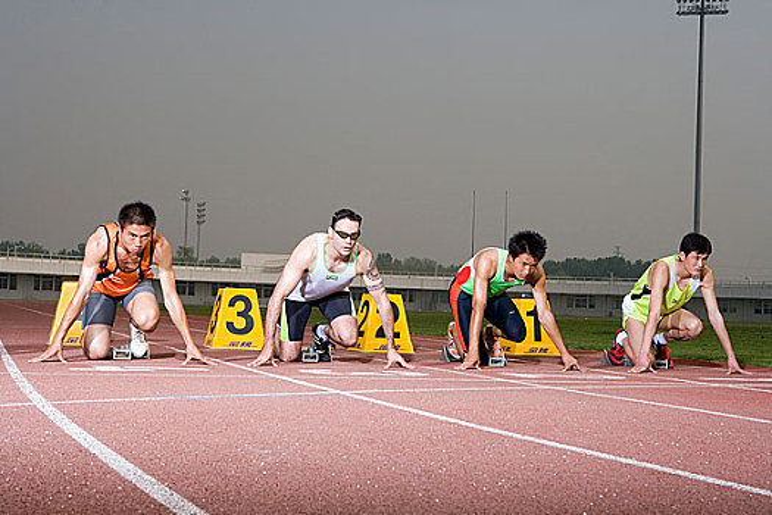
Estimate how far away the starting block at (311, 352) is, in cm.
1130.5
